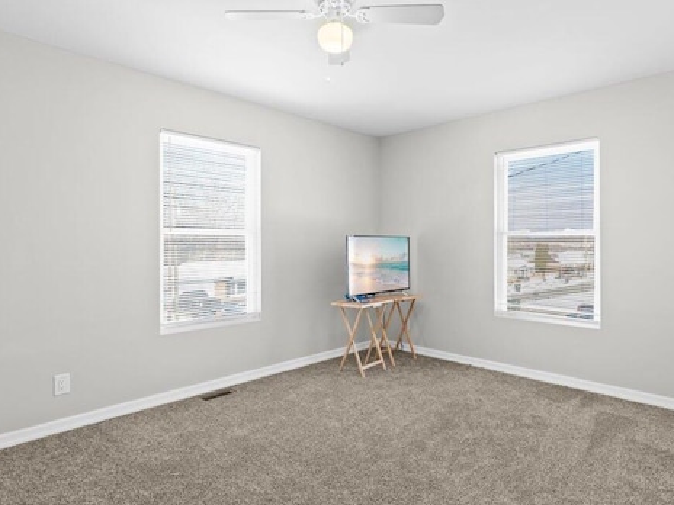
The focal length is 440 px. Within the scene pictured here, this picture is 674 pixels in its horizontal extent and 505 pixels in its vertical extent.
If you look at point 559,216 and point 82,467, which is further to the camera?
point 559,216

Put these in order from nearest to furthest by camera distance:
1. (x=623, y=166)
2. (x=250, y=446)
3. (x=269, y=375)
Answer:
(x=250, y=446)
(x=623, y=166)
(x=269, y=375)

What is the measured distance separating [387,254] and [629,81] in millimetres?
2614

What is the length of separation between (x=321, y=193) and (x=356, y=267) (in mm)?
960

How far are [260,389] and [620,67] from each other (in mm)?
3868

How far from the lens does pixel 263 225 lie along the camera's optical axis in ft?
13.9

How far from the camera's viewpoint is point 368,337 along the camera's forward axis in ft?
17.4

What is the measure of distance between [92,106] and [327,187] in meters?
2.36

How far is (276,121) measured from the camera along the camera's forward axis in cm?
436

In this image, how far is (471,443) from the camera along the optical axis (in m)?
2.74

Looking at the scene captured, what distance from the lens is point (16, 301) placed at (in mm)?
2862

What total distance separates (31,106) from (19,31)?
0.45m

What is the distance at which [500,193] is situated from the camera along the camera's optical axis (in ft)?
14.3

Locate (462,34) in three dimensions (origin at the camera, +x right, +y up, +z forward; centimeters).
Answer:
(81, 140, 276)

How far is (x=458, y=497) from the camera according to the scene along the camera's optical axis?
216cm

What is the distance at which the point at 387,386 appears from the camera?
390 centimetres

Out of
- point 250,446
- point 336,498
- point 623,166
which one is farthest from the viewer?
point 623,166

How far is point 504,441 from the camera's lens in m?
2.75

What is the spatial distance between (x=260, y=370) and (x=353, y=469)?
1.92 meters

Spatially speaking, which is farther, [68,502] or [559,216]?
[559,216]

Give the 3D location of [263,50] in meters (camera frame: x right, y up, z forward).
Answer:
(-0.50, 1.40, 3.02)

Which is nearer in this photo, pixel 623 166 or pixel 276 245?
pixel 623 166

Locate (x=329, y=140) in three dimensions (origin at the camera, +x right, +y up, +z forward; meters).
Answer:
(-0.08, 1.26, 4.87)
